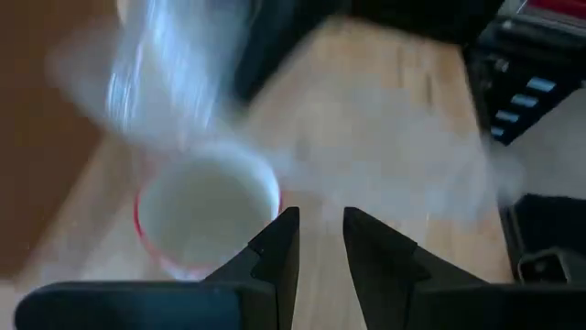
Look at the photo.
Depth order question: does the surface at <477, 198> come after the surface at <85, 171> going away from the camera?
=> yes
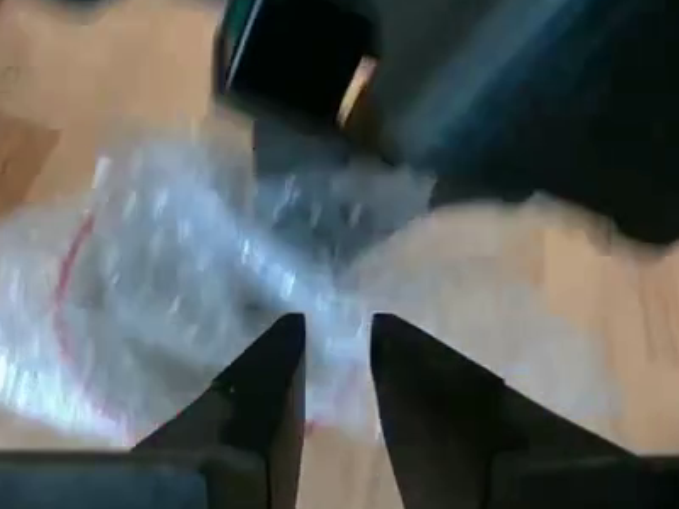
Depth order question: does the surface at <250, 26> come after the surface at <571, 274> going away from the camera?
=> no
